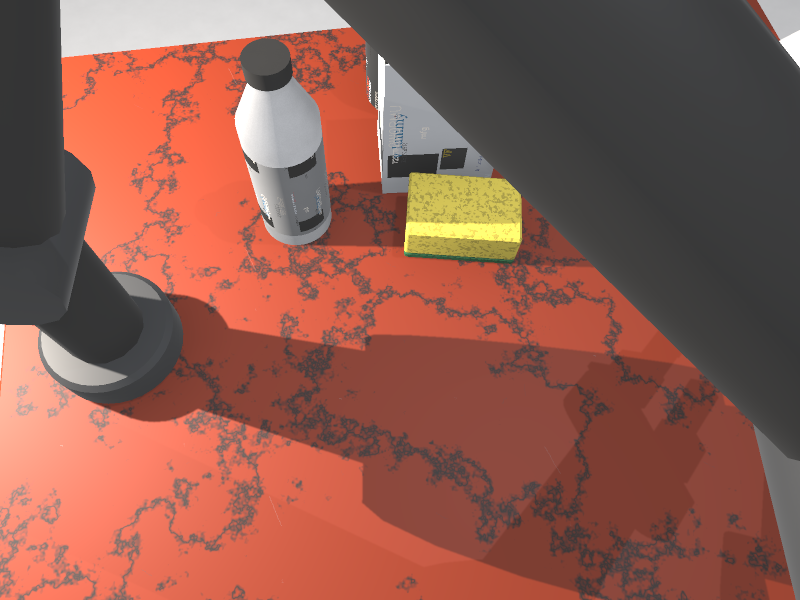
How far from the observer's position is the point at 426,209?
0.504 m

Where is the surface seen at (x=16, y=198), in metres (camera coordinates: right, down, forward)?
(-0.162, -0.043, 0.268)

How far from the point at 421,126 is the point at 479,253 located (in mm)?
111

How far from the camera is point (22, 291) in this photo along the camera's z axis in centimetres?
31.3

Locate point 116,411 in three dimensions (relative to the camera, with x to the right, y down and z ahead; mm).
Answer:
(-208, 82, 466)

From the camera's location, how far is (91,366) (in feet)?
1.455

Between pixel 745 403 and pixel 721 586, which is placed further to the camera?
pixel 721 586

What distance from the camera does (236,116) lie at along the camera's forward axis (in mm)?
424

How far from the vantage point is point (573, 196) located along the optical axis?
12.1 cm

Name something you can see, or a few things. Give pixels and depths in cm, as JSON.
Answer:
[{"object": "bottle", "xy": [283, 145], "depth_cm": 41.6}]

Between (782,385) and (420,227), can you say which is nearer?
(782,385)

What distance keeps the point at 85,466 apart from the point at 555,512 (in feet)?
1.091

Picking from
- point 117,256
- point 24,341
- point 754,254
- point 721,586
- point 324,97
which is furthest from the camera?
point 324,97

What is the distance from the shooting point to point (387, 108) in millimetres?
457

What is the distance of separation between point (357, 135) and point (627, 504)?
0.379 m

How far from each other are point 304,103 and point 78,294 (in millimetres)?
181

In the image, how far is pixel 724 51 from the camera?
0.347ft

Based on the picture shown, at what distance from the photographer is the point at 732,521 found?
44.8 centimetres
